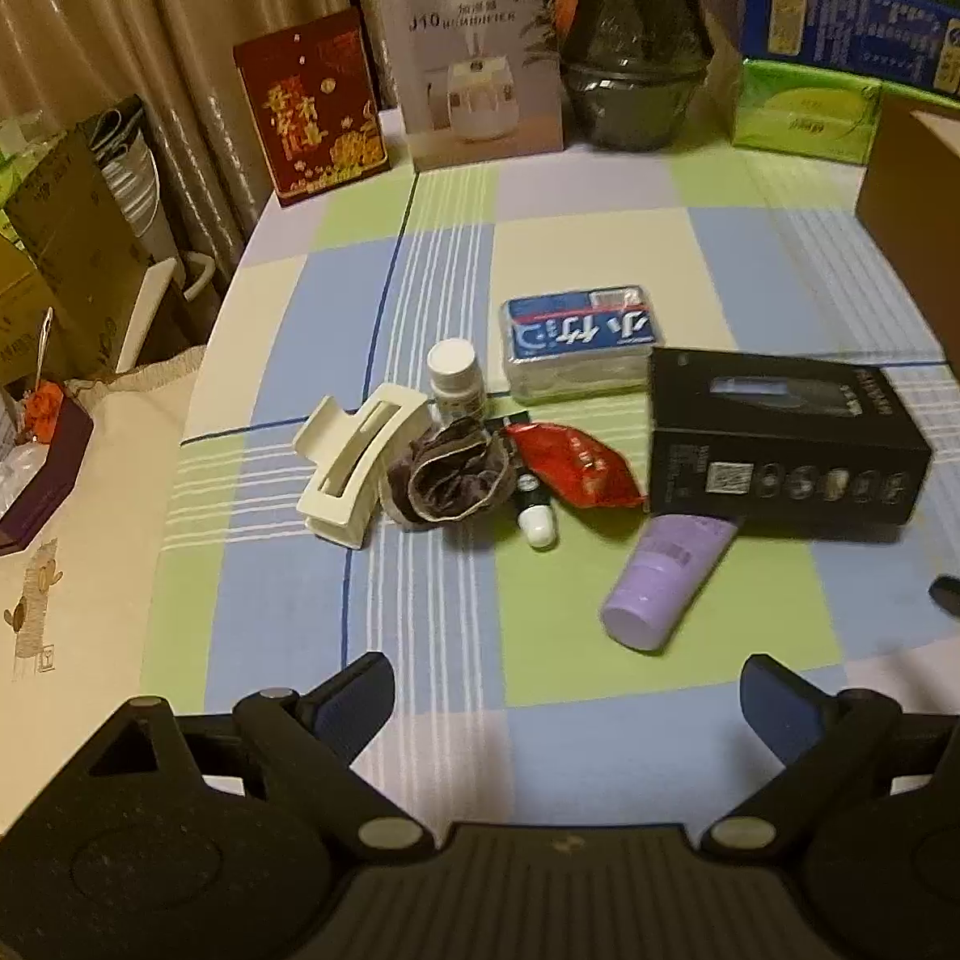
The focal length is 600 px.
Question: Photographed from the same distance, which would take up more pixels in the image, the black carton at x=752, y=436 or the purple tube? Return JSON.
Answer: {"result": "the black carton"}

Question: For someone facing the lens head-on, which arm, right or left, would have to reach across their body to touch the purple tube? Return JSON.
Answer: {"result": "right"}

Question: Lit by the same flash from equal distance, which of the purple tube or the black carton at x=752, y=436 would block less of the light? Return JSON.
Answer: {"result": "the purple tube"}

